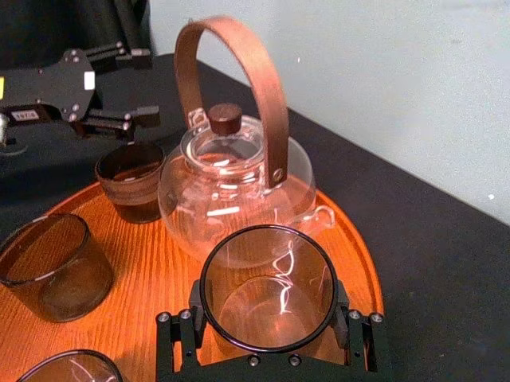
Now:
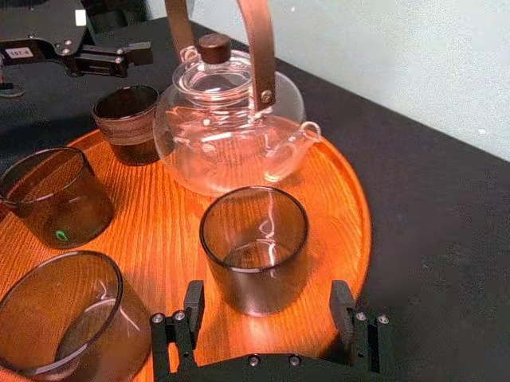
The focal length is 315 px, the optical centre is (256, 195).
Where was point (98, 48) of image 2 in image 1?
[105, 113]
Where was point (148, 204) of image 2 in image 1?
[150, 271]
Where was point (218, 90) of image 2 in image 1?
[227, 163]
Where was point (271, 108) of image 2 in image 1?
[282, 184]
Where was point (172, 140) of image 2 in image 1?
[177, 209]
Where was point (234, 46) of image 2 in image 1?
[240, 90]
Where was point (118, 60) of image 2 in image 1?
[125, 126]
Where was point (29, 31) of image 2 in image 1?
[37, 95]
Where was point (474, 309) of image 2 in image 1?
out of view
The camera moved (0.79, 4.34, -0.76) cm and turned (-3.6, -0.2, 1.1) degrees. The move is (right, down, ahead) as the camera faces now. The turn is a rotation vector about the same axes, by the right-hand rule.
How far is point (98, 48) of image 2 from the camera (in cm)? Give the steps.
In image 1: (105, 113)
Lens distortion: small
Corrected for the turn = (105, 113) rotated by (3.6, 0.2, -1.1) degrees = (102, 95)
Shift in y = 95 - 48 = 47 px
Pixels from centre = 95 - 195 = -100 px
Depth = (focal length * move down - pixels from centre * move ahead) / shift = (315 * 4.34 - (-100) * (-0.76)) / 47 = (1367.1 - 76) / 47 = 1291.1 / 47 = 27.5 cm
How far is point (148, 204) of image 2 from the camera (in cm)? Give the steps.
In image 1: (150, 271)
Lens distortion: small
Corrected for the turn = (150, 271) rotated by (3.6, 0.2, -1.1) degrees = (154, 252)
Shift in y = 252 - 204 = 48 px
Pixels from centre = 252 - 195 = 57 px
Depth = (focal length * move down - pixels from centre * move ahead) / shift = (315 * 4.34 - 57 * (-0.76)) / 48 = (1367.1 - (-43.32)) / 48 = 1410.42 / 48 = 29.4 cm
